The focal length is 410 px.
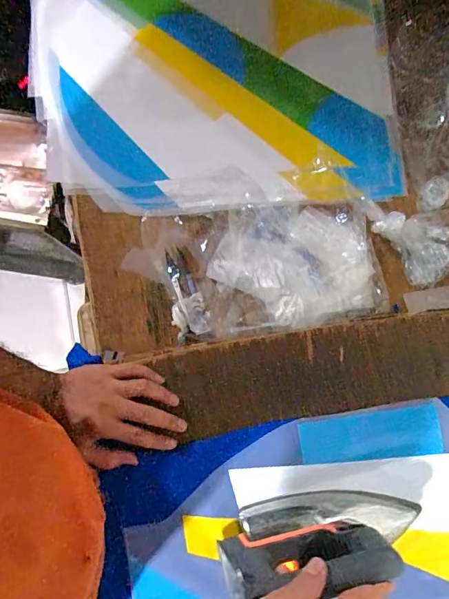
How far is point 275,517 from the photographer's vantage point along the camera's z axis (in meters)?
0.472

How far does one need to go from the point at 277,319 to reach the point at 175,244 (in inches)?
6.81

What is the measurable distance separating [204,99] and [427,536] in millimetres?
630

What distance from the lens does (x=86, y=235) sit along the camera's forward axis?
1.891 ft

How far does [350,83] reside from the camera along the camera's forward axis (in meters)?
0.795

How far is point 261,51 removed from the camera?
1.927 feet

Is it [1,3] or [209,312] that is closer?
[209,312]

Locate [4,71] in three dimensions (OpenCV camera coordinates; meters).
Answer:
(-0.589, -0.609, 1.092)

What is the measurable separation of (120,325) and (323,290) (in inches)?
10.93

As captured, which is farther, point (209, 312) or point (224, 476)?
point (209, 312)

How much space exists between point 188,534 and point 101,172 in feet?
1.586

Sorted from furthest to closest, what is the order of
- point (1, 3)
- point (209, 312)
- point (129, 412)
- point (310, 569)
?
point (1, 3) > point (209, 312) > point (129, 412) > point (310, 569)

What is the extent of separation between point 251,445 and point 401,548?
206 mm

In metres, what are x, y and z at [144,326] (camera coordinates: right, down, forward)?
(-0.107, 0.037, 0.550)

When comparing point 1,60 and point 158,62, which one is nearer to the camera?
point 158,62

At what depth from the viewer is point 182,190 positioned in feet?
1.848

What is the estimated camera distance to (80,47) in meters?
0.674

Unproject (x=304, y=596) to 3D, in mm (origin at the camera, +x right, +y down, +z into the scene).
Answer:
(69, 256, 351)

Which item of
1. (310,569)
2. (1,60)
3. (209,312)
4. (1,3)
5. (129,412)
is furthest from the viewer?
(1,60)

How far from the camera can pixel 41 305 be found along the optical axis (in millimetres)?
1452

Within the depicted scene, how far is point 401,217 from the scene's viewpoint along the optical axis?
0.541 metres

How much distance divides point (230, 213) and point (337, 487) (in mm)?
372

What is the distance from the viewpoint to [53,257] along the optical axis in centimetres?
134.8
